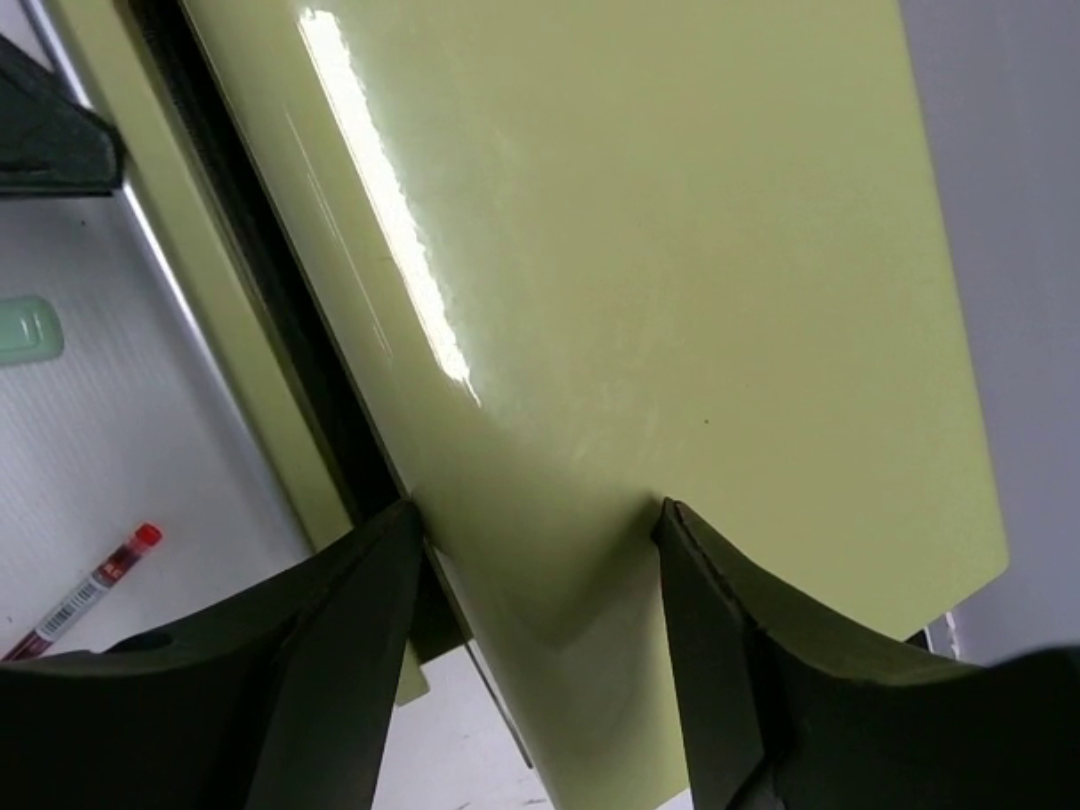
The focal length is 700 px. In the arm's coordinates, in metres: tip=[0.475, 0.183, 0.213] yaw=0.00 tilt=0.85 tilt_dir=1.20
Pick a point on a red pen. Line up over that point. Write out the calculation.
Red pen: at (109, 574)
Going straight down, the gripper lands at: (540, 515)
Gap right in the picture ≈ -0.123 m
Gap up in the picture ≈ -0.058 m
Picture right, in the arm's axes = (cos(yaw), sin(yaw)) = (cos(0.00), sin(0.00)) = (1.000, 0.000)
Picture up, in the arm's axes = (-sin(yaw), cos(yaw)) = (0.000, 1.000)
Move = gap right · picture right + gap up · picture up = -0.123 · (1.000, 0.000) + (-0.058) · (0.000, 1.000) = (-0.123, -0.058) m
New position = tip + move = (0.475, 0.183) + (-0.123, -0.058) = (0.352, 0.125) m
Distance to move = √((-0.123)² + (-0.058)²) = 0.136 m
Lined up before moving (within 0.02 m)? 0.136 ≥ 0.02, so no
